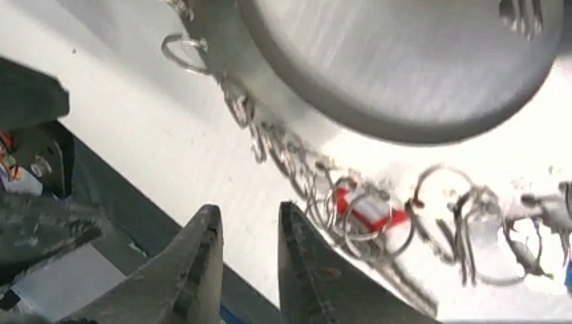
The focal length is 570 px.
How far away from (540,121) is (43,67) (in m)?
0.232

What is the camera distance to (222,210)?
26.0 centimetres

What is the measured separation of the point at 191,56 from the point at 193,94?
0.020 meters

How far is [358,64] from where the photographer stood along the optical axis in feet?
0.529

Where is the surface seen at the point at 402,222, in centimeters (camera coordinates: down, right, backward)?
(2.0, 3.8, -19.1)

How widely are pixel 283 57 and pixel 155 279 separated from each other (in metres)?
0.102

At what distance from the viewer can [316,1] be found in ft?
0.513

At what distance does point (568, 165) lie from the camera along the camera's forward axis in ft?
0.464

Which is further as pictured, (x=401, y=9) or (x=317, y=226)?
(x=317, y=226)

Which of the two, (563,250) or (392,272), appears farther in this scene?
(392,272)

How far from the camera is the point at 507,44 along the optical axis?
0.432ft

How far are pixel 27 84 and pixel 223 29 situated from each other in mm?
80

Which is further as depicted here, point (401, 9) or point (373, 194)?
point (373, 194)

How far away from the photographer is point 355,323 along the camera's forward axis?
7.4 centimetres

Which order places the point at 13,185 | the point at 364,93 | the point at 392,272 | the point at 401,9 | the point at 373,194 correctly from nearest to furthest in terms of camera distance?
the point at 401,9, the point at 364,93, the point at 373,194, the point at 392,272, the point at 13,185

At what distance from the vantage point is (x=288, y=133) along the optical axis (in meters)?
0.197

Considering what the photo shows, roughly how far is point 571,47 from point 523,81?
14 mm

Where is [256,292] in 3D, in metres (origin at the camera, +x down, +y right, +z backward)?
(0.067, -0.015, -0.295)

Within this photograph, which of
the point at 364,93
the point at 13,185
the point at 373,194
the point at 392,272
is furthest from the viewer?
the point at 13,185

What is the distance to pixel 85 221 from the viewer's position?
0.176 metres

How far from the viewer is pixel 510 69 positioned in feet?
0.443

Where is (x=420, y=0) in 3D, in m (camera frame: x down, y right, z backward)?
(-0.039, 0.032, -0.137)

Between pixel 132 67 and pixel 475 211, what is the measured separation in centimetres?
14.3
